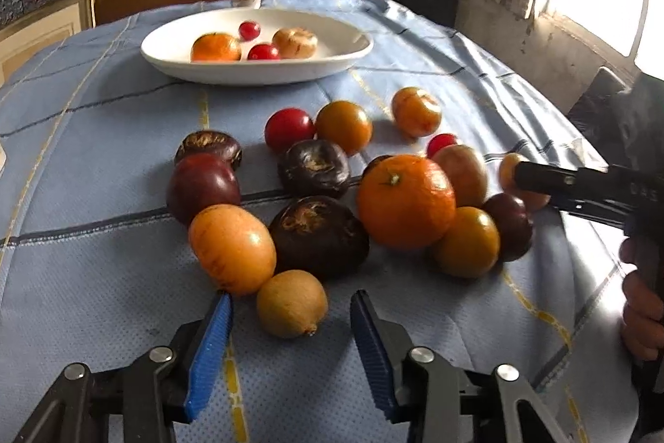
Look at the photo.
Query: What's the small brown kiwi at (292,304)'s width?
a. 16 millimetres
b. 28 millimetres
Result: b. 28 millimetres
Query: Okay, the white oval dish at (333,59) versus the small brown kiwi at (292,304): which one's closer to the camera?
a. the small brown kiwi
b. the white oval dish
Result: a. the small brown kiwi
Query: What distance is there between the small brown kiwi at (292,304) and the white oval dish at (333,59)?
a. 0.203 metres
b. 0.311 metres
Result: a. 0.203 metres
